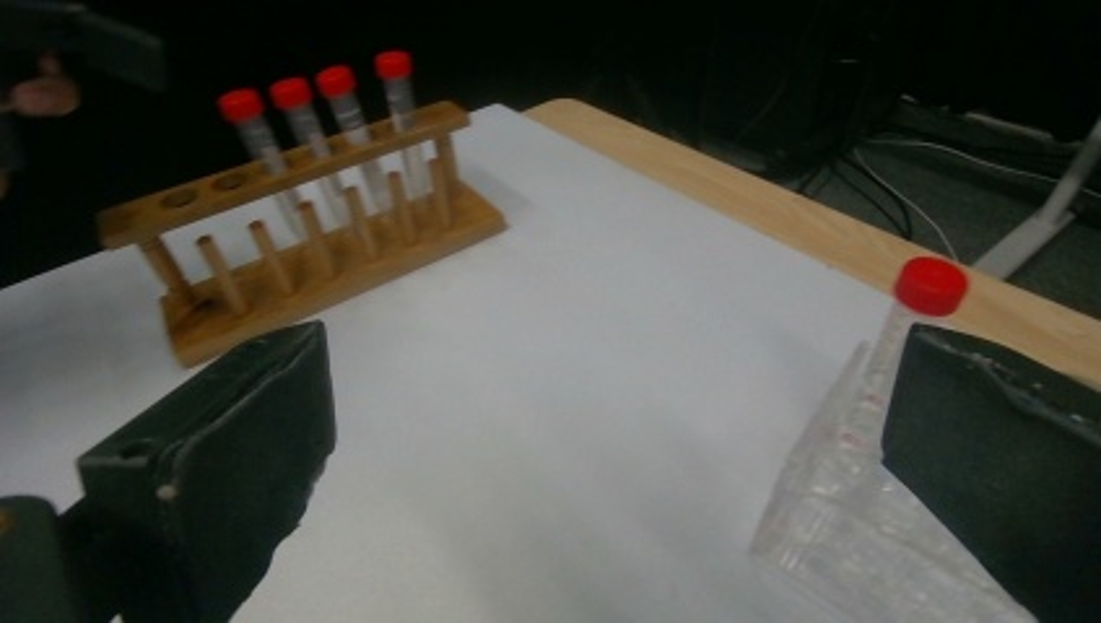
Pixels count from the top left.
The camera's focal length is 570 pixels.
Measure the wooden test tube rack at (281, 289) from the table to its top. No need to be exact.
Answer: I'd say 3 inches.
